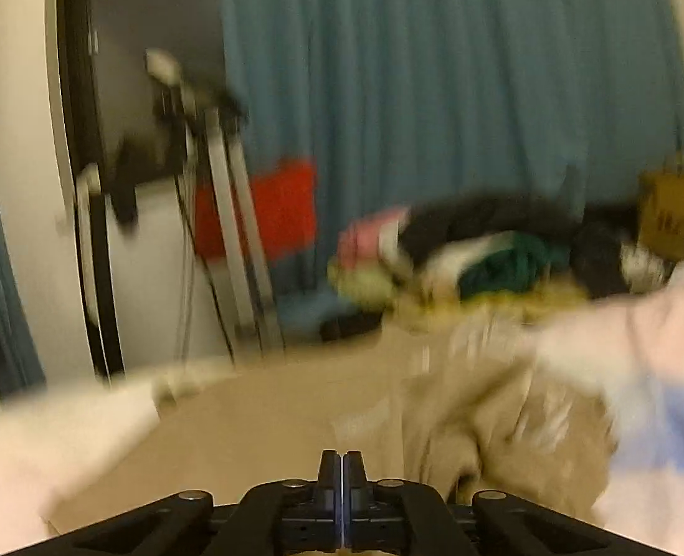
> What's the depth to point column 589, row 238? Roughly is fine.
That's 109 cm.
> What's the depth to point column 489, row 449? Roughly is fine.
That's 18 cm.
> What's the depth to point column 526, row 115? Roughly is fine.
That's 141 cm.
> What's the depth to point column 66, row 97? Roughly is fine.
That's 145 cm.
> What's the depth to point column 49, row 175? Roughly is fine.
That's 141 cm.
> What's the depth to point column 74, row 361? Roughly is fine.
That's 154 cm.
